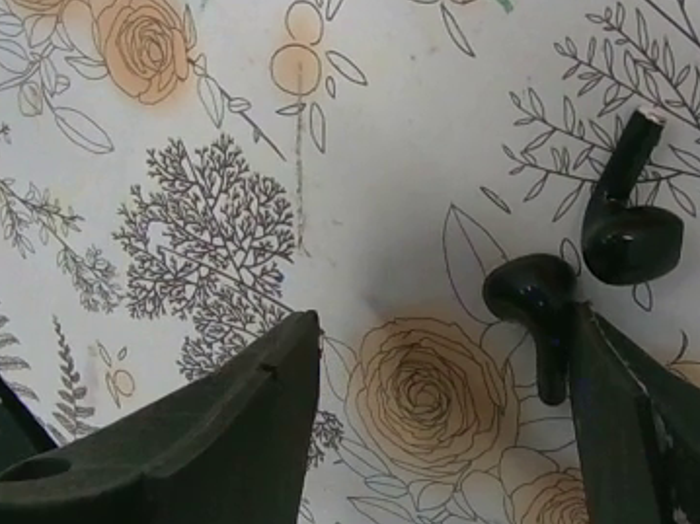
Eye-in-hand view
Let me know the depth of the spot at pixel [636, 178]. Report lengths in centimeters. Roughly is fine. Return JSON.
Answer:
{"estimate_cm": 13}
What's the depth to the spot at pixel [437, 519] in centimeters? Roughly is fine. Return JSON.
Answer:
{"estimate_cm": 18}
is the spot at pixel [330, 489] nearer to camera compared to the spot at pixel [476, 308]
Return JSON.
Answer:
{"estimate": false}
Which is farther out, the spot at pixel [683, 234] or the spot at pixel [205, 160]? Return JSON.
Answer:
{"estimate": "spot at pixel [205, 160]"}
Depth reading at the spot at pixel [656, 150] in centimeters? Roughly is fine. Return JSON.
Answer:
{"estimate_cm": 13}
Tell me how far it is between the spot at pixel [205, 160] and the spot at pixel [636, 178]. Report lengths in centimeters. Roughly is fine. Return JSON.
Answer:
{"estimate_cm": 10}
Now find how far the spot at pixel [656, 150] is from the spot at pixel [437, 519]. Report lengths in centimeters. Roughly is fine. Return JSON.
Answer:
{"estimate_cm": 10}
